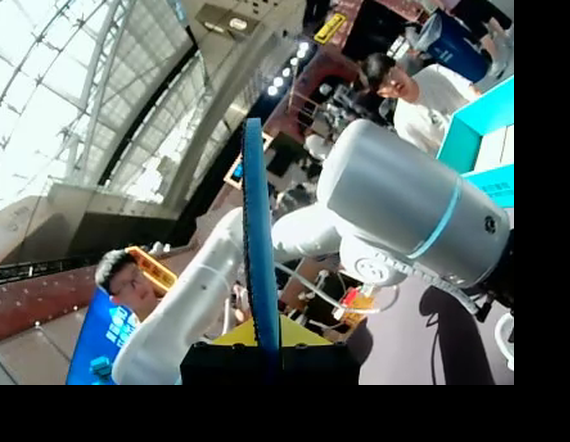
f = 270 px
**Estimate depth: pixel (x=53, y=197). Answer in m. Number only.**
3.78

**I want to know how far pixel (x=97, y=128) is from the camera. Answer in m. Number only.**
4.47

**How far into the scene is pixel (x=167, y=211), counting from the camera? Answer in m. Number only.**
7.12

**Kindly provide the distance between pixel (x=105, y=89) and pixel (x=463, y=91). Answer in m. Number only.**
5.22

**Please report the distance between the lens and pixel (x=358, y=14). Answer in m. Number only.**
4.97

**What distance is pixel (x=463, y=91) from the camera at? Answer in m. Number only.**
0.95

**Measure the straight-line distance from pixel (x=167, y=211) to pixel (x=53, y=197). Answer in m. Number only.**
3.56

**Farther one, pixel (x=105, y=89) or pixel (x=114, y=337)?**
pixel (x=105, y=89)

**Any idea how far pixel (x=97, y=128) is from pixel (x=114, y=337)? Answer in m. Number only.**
4.48

